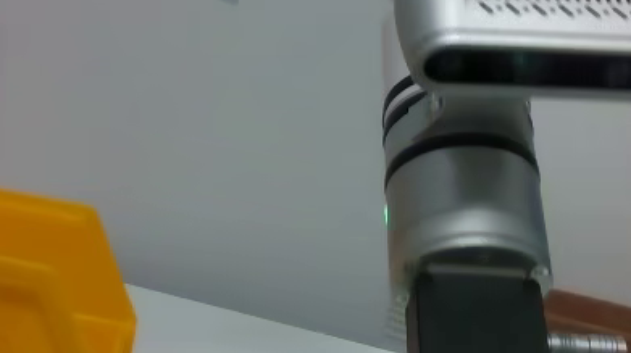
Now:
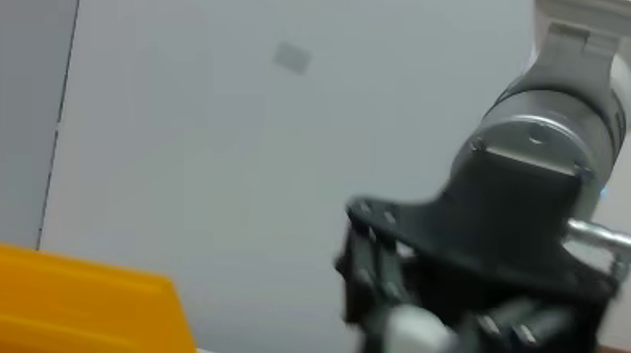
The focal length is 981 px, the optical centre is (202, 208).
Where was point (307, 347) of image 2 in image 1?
[242, 283]
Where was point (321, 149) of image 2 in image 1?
[255, 82]
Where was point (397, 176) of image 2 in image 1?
[331, 110]
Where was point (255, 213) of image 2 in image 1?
[189, 149]
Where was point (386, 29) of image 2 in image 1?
out of view
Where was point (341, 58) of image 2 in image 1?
out of view
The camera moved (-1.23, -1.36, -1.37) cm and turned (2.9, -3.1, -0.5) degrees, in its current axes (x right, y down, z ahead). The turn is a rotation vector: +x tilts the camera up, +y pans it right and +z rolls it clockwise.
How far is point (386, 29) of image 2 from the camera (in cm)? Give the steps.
In image 1: out of view, so can't triangulate
Depth by eye ≈ 87.1 cm
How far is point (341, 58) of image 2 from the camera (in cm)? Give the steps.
In image 1: out of view, so can't triangulate
Depth by eye ≈ 87.9 cm
